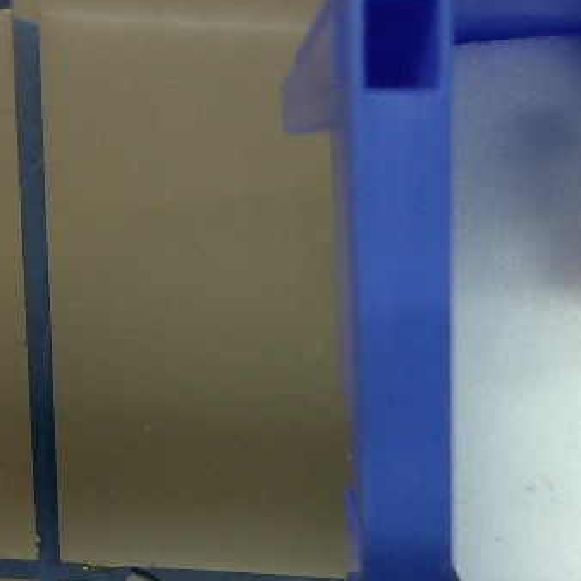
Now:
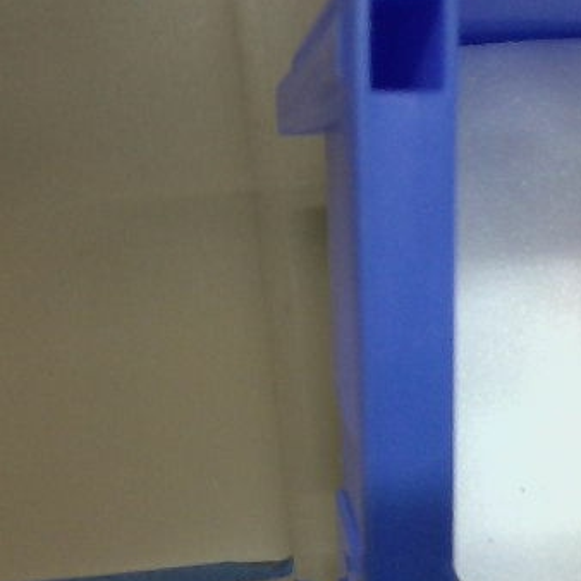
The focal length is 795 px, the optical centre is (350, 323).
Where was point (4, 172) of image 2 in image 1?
out of view
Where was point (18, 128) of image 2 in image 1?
out of view
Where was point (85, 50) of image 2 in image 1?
out of view
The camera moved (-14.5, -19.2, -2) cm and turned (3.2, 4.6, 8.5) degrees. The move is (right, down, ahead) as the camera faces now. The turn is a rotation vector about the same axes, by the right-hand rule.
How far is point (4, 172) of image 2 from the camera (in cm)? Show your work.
Match in image 1: out of view, so can't triangulate
Depth by eye ~ 28.5 cm
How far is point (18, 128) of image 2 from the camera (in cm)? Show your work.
Match in image 1: out of view, so can't triangulate
Depth by eye ~ 28.3 cm
